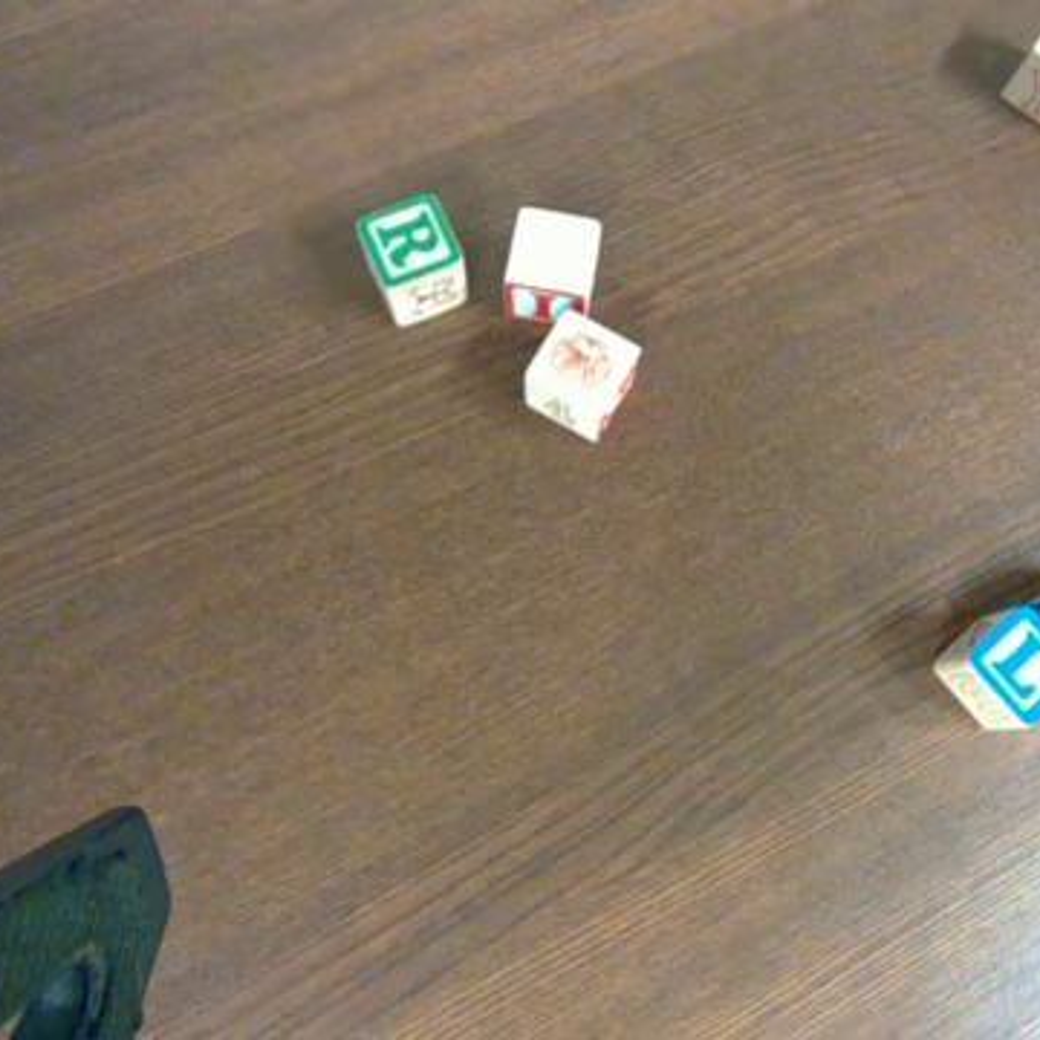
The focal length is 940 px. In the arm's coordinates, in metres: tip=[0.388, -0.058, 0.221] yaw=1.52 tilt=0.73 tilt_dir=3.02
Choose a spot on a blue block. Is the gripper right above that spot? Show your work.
Blue block: at (1029, 663)
Going straight down, the gripper lands at: (580, 802)
Gap right in the image ≈ 0.148 m
Gap up in the image ≈ 0.046 m
Image right, in the arm's axes = (cos(yaw), sin(yaw)) = (cos(1.52), sin(1.52)) = (0.051, 0.999)
Image up, in the arm's axes = (-sin(yaw), cos(yaw)) = (-0.999, 0.051)
Move = gap right × image right + gap up × image up = 0.148 × (0.051, 0.999) + 0.046 × (-0.999, 0.051) = (-0.038, 0.150) m
New position = tip + move = (0.388, -0.058) + (-0.038, 0.150) = (0.350, 0.092) m
Length of the move = √((-0.038)² + 0.150²) = 0.155 m
Lined up (within 0.02 m)? 0.155 ≥ 0.02, so no
